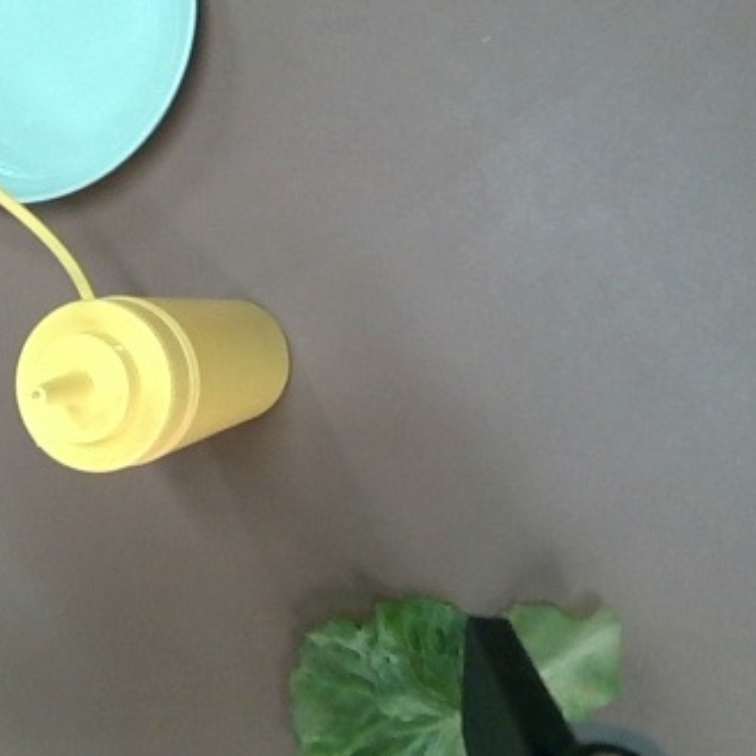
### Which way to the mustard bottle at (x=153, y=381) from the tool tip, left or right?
left

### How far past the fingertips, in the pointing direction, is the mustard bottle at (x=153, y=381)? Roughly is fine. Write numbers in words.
six inches

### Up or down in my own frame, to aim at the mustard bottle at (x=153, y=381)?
up

